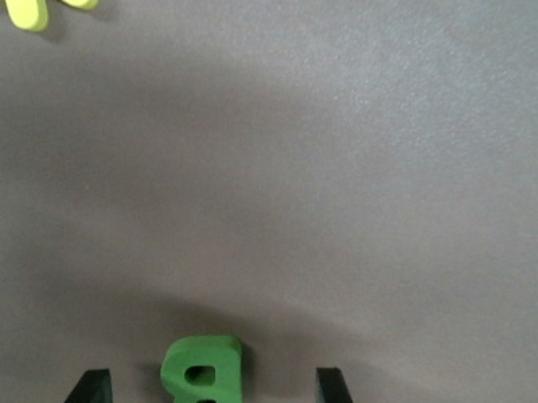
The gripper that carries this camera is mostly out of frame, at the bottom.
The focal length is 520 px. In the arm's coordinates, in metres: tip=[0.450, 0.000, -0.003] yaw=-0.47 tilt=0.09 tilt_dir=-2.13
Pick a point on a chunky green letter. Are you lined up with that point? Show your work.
Chunky green letter: at (201, 370)
Going straight down, the gripper lands at: (213, 390)
Gap right in the picture ≈ -0.004 m
Gap up in the picture ≈ 0.005 m
Picture right, in the arm's axes = (cos(yaw), sin(yaw)) = (cos(-0.47), sin(-0.47)) = (0.892, -0.453)
Picture up, in the arm's axes = (-sin(yaw), cos(yaw)) = (0.453, 0.892)
Move = gap right · picture right + gap up · picture up = -0.004 · (0.892, -0.453) + 0.005 · (0.453, 0.892) = (-0.001, 0.006) m
Target = tip + move = (0.450, 0.000) + (-0.001, 0.006) = (0.449, 0.006) m
Distance to move = √((-0.001)² + 0.006²) = 0.006 m
Lined up (within 0.02 m)? 0.006 < 0.02, so yes
